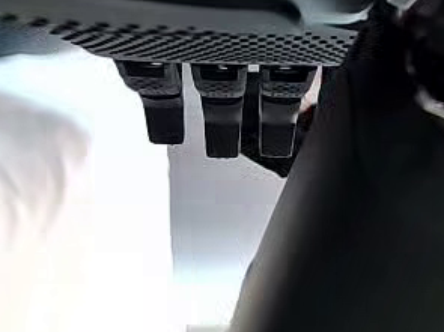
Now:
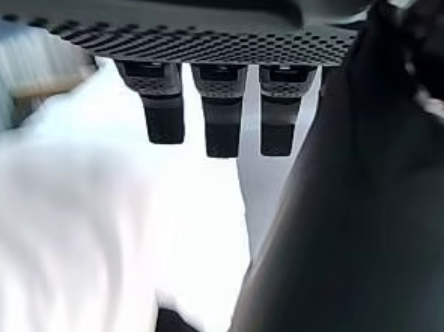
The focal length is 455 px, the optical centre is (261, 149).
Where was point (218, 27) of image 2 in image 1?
on the gripper
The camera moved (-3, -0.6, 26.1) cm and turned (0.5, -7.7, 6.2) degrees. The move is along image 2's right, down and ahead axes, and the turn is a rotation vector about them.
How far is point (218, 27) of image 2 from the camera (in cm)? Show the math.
Match in image 1: it moves with the camera, so can't triangulate
Depth ≈ 7.8 cm
